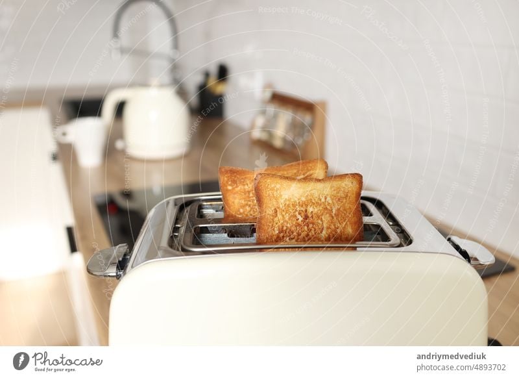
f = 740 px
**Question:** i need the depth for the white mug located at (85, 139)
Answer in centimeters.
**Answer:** About 141.6 centimeters from the camera.

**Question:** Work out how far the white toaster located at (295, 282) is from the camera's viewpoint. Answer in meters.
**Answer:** 0.746 meters from the camera.

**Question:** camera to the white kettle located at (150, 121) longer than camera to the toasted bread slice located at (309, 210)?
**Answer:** Yes.

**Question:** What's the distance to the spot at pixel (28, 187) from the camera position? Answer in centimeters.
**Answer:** I'd estimate 188.7 centimeters.

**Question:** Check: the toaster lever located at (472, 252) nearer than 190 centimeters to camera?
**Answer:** Yes.

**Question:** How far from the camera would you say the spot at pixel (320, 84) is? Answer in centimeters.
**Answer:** About 142.0 centimeters.

